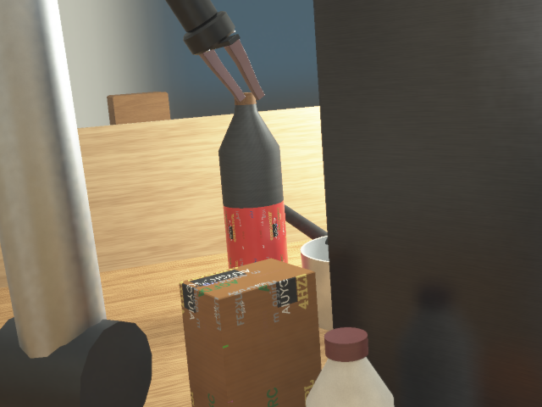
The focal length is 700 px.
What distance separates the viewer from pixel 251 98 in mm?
976

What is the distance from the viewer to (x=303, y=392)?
1.922 ft

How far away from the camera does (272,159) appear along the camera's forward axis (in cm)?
97.4

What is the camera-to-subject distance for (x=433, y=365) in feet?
1.675

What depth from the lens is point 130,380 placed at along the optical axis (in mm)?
611

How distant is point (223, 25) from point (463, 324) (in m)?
0.511

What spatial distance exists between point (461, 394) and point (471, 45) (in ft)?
0.799

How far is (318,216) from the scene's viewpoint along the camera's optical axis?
1.407m

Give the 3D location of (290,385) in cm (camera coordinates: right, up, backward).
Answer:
(1.6, -14.9, -57.7)

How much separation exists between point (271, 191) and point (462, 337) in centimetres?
52.0

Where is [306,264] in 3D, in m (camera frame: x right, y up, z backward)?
(0.048, -0.082, -0.933)

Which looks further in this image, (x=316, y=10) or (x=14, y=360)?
(x=14, y=360)

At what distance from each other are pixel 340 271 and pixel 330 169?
0.269 feet

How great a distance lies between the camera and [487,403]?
485 mm

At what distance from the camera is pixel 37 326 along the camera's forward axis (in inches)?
22.49

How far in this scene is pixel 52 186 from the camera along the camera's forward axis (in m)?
0.552

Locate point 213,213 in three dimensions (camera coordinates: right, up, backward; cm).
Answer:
(-10.8, -1.8, -133.8)

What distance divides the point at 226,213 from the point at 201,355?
444 mm

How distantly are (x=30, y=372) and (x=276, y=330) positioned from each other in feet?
0.669
